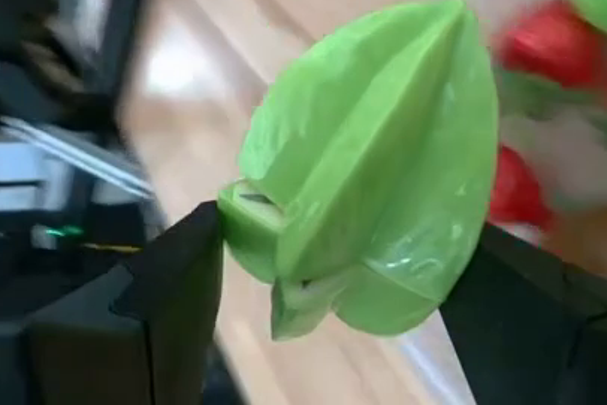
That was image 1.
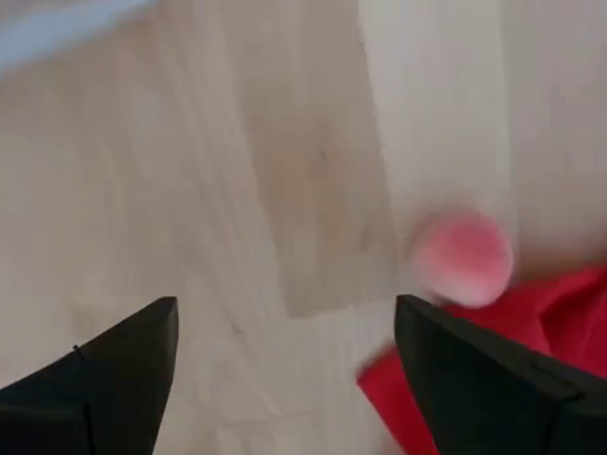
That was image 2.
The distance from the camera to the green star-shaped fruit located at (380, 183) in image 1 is seventy-nine millimetres.
